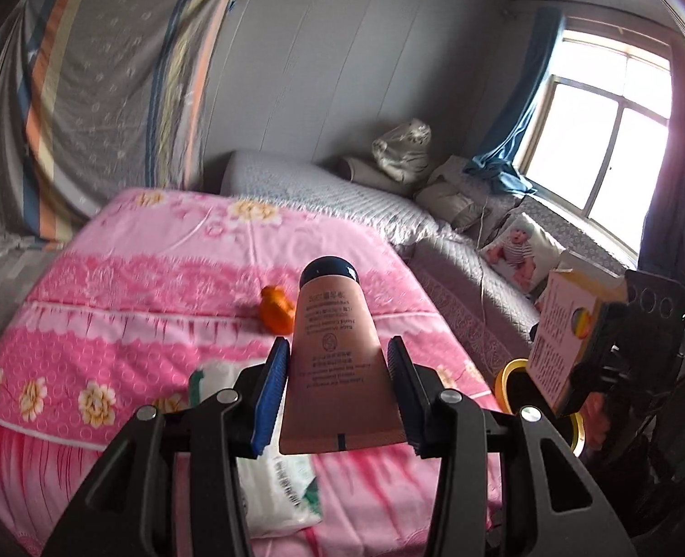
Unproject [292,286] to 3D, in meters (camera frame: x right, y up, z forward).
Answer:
(-0.079, -0.012, 0.441)

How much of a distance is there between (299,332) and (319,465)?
0.574ft

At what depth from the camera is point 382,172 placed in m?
1.883

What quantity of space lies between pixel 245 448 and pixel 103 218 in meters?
0.583

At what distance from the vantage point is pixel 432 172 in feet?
6.744

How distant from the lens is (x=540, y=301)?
3.620ft

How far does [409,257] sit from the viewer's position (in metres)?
1.378

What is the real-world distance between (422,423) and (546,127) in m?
2.574

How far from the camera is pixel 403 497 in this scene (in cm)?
20.0

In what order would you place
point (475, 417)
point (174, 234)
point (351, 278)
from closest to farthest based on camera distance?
point (475, 417)
point (351, 278)
point (174, 234)

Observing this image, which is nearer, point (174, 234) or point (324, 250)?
point (174, 234)

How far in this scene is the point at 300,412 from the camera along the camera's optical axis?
0.093 metres

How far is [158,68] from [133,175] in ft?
1.825

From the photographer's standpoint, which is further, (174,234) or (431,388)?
(174,234)

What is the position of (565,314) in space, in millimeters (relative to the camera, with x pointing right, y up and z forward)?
(155, -26, 148)

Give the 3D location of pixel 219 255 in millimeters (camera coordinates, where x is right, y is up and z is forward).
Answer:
(-206, 38, 439)

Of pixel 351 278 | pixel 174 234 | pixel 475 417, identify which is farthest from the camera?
pixel 174 234

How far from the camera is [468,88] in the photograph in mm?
1891

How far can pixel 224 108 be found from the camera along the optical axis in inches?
57.40

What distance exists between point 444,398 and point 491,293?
1.080 metres

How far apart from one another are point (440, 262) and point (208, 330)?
109.7 centimetres

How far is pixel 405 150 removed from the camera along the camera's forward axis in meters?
1.833

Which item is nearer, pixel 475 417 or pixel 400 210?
pixel 475 417
